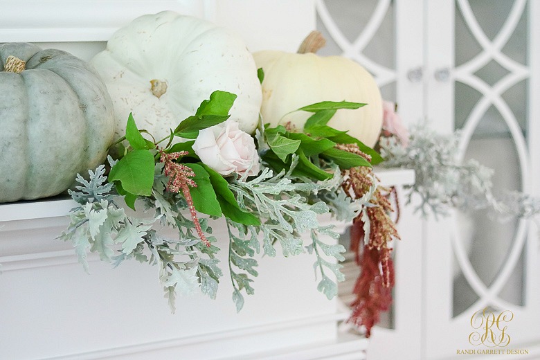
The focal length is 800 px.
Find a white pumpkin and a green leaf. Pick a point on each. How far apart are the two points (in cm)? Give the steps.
White pumpkin: pixel (176, 72), depth ≈ 117.8 cm
Green leaf: pixel (331, 106), depth ≈ 118.3 cm
Gap across the image ≈ 23.3 cm
Depth gap = 118.3 - 117.8 = 0.5 cm
Distance = √(gap across the image² + depth gap²) = √(23.3² + 0.5²) = 23.3 cm
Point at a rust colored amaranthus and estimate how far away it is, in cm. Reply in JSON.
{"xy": [371, 248], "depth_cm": 121.8}
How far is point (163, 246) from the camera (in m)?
1.067
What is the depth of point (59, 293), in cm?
118.4
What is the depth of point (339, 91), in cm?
126.8
